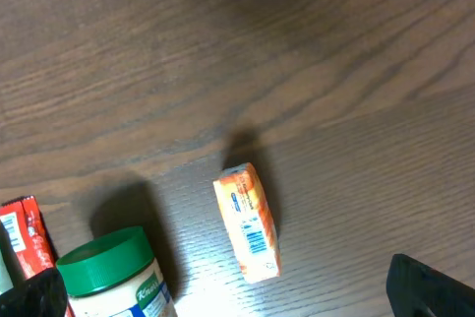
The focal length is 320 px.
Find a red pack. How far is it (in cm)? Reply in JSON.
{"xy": [19, 213], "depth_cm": 26.8}
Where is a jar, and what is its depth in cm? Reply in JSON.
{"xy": [119, 297], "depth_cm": 20.9}
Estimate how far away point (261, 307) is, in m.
0.270
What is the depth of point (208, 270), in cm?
26.9
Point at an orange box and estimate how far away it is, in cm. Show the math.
Position in the image: (242, 200)
Opposite edges: (227, 230), (271, 216)
Span in pixels = sqrt((271 - 227)^2 + (230 - 216)^2) = 46 px
Physical span ≈ 3.0 cm
Distance = focal length * physical span / span in pixels = 320 * 3.0 / 46 = 20.9 cm
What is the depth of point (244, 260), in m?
0.212
